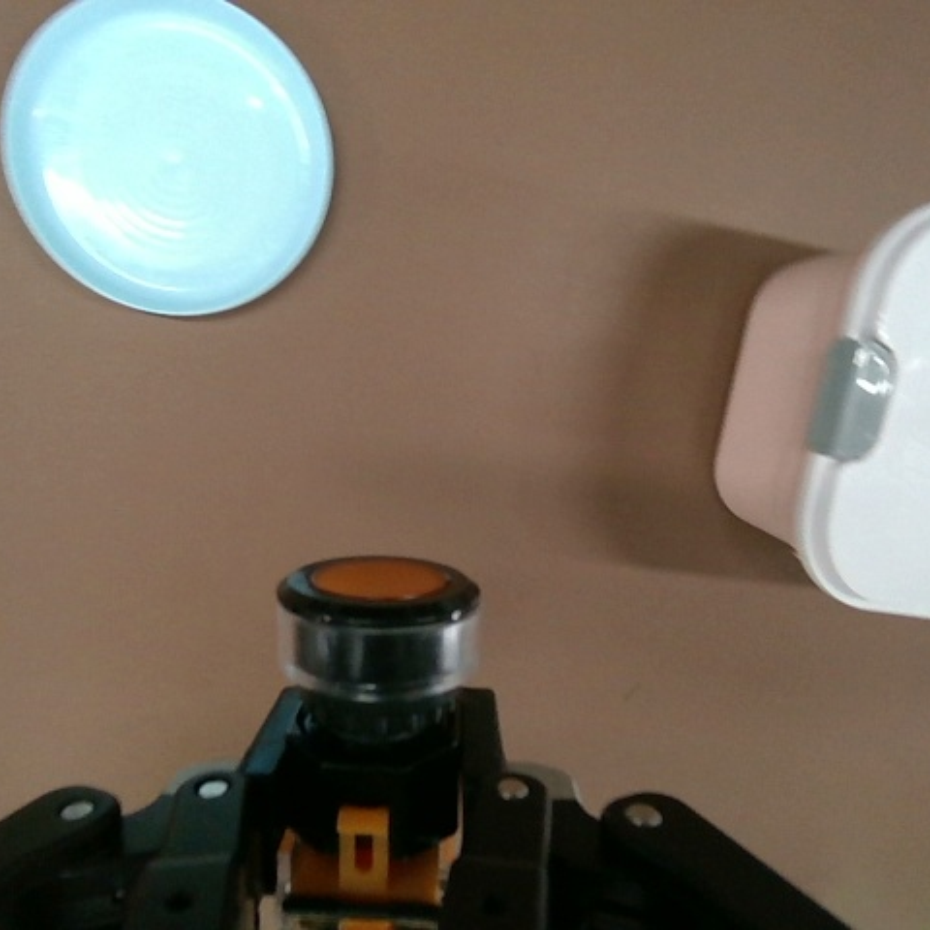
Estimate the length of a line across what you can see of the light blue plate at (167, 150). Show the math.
Physical size ≈ 18.8 cm
Opposite edges: (2, 157), (332, 157)
Apparent size = 332 - 2 = 330 px
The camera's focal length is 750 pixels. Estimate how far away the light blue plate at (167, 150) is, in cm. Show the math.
Distance from the camera = focal length × physical size / apparent size = 750 × 18.8 / 330 = 42.7 cm
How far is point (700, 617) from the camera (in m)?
0.59
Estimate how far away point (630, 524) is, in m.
0.57
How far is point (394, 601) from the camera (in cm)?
13.1
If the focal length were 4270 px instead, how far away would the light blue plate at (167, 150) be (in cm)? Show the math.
Distance from the camera = focal length × physical size / apparent size = 4270 × 18.8 / 330 = 243.3 cm
